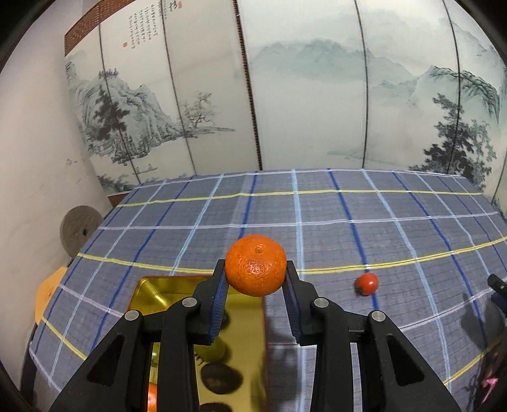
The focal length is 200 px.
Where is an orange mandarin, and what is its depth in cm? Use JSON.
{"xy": [255, 265], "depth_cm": 9.7}
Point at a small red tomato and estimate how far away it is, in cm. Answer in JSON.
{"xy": [367, 284], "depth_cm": 21.2}
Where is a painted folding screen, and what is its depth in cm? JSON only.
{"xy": [285, 95], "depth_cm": 68.2}
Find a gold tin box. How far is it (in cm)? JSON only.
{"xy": [149, 290], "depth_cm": 24.4}
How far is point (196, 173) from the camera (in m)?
1.176
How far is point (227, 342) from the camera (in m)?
0.202
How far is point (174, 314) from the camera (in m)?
0.064
